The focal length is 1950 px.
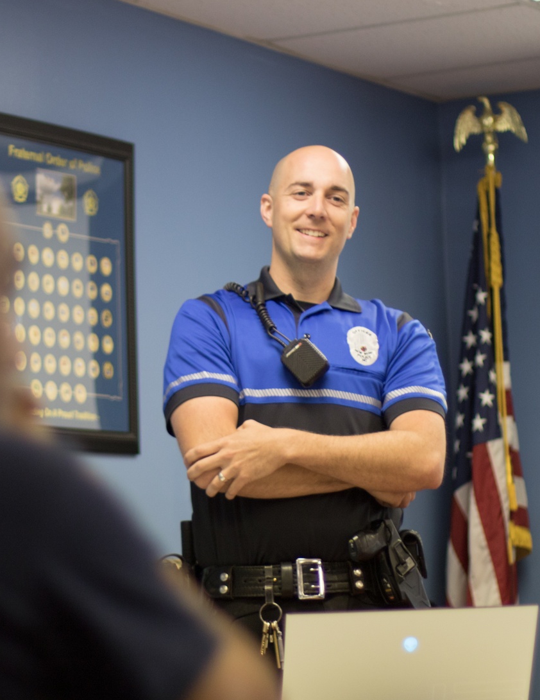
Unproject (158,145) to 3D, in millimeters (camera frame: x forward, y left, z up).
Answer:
(6334, 364, 664)

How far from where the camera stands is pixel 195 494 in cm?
395

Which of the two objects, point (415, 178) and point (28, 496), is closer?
point (28, 496)

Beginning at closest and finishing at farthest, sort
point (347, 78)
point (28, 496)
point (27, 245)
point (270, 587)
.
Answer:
point (28, 496) → point (270, 587) → point (27, 245) → point (347, 78)

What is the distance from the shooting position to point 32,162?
18.5 ft

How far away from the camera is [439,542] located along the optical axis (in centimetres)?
781

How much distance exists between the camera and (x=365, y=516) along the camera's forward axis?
12.8ft

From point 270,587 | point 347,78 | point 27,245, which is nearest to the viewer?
point 270,587

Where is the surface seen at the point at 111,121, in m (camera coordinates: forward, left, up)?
(6.08, 0.49, 0.71)

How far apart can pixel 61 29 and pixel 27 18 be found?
0.18 meters

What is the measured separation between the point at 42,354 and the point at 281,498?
1918mm

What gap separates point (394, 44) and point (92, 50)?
1494mm

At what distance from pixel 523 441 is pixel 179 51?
228 centimetres

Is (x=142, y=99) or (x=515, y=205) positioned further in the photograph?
(x=515, y=205)

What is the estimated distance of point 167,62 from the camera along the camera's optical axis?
21.1ft

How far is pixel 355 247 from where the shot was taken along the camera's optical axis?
7.45 meters

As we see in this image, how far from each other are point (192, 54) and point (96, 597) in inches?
227

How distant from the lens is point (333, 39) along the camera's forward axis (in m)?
6.97

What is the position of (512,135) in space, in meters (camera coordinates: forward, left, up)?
(7.96, -0.99, 0.88)

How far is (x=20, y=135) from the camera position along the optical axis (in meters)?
5.58

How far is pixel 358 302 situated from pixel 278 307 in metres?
0.24

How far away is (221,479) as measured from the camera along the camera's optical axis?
3.72 meters

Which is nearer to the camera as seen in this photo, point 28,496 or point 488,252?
point 28,496
